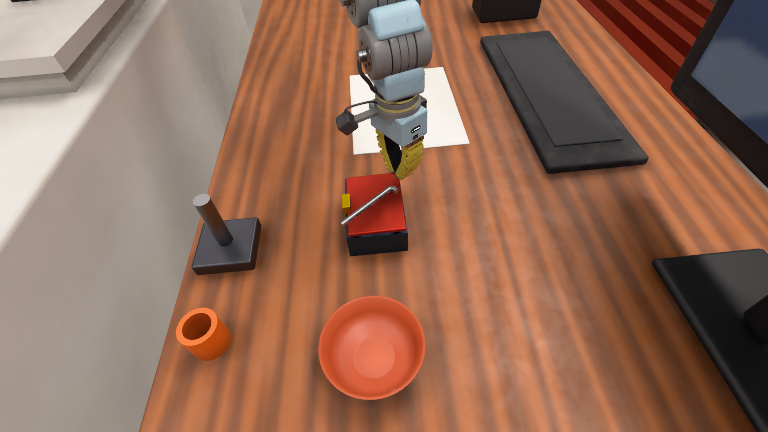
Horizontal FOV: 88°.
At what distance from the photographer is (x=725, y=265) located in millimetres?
612

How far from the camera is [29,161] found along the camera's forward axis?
0.622m

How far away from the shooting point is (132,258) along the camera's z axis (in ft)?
2.592

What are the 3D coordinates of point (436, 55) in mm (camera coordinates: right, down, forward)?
(146, -446, 1105)

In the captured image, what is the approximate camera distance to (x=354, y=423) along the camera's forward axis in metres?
0.510

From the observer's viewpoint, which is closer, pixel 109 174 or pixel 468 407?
pixel 468 407

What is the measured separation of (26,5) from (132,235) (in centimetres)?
54.4

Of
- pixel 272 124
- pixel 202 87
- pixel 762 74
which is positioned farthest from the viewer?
pixel 202 87

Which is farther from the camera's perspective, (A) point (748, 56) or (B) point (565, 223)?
(B) point (565, 223)

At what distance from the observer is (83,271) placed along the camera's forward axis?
658 mm

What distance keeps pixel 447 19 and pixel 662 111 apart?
67.3cm

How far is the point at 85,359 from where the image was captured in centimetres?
64.4

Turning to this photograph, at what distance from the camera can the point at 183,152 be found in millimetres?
1047

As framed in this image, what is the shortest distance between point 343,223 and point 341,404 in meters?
0.259

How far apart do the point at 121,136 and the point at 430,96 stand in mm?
675

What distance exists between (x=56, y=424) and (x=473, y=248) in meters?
0.682

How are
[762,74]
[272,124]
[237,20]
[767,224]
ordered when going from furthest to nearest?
[237,20]
[272,124]
[767,224]
[762,74]

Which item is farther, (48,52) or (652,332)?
(48,52)

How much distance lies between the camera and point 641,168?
30.63 inches

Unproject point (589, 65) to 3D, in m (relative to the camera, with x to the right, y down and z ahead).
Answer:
(0.533, -0.390, 1.029)

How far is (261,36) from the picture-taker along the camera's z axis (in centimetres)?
123.9

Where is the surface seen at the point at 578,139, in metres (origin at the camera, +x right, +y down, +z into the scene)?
(0.392, -0.154, 0.801)

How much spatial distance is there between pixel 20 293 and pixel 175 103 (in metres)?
0.632
